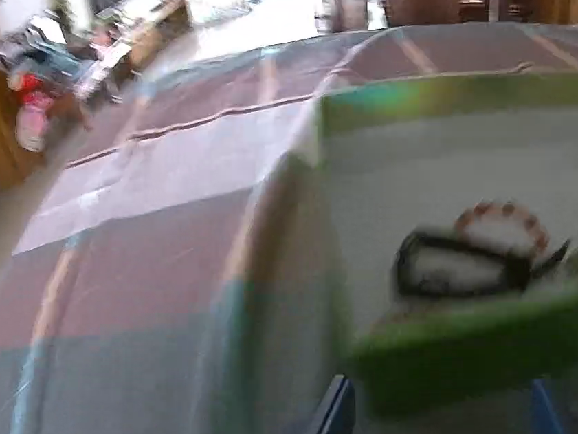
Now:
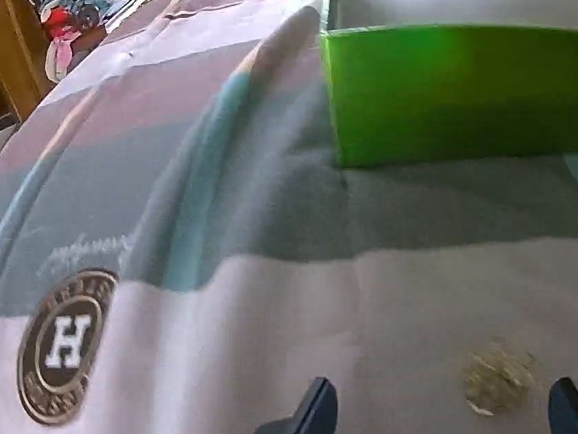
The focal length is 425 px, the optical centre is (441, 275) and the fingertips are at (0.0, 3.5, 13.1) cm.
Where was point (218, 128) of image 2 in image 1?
[231, 367]
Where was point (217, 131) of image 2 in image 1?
[231, 371]
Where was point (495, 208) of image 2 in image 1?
out of view
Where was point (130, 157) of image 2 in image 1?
[135, 375]
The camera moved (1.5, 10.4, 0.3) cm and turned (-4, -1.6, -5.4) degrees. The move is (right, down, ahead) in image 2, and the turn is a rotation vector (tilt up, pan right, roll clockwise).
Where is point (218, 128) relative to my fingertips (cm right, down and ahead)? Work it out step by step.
Same point in image 1: (231, 367)
Lens distortion: too large to triangulate
Depth ≈ 20.3 cm
Right of the camera ≈ -12.4 cm
Down from the camera ≈ -8.2 cm
Offset = (right, down, depth) − fingertips = (-12.4, -8.2, 20.3) − (0.0, 3.5, 13.1) = (-12.4, -11.7, 7.2) cm
Is that point where the fingertips would close? no
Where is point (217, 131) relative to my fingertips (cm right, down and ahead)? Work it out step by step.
Same point in image 1: (231, 371)
Lens distortion: too large to triangulate
Depth ≈ 20.2 cm
Right of the camera ≈ -12.4 cm
Down from the camera ≈ -8.0 cm
Offset = (right, down, depth) − fingertips = (-12.4, -8.0, 20.2) − (0.0, 3.5, 13.1) = (-12.4, -11.5, 7.1) cm
Is that point where the fingertips would close? no
